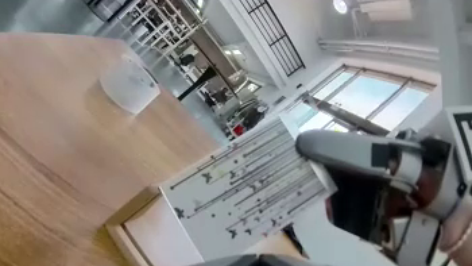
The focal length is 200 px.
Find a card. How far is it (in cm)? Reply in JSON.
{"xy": [248, 180], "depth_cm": 17.8}
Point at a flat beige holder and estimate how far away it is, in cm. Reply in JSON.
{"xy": [144, 236], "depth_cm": 16.0}
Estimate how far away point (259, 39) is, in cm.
532.2
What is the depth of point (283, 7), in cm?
495.9
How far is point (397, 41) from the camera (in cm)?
362.4
